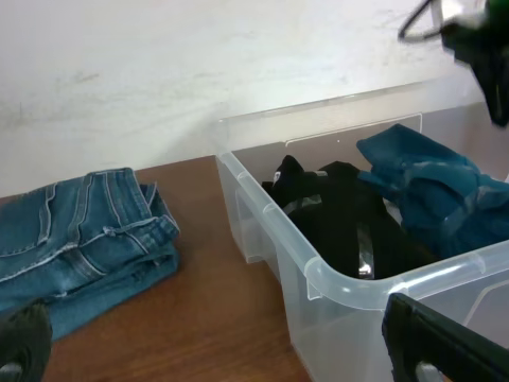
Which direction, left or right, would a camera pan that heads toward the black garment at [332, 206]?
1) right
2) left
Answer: 1
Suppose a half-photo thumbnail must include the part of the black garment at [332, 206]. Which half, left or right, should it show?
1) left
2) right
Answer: 2
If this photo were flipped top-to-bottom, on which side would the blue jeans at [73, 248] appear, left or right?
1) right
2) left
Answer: 2
